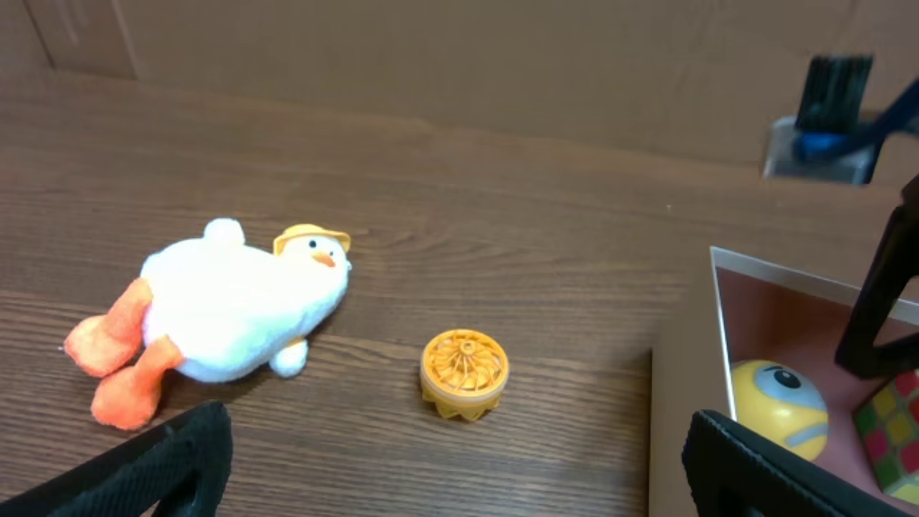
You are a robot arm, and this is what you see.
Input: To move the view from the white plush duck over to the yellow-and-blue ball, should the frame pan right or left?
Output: right
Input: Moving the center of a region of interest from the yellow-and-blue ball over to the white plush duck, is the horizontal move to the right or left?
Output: left
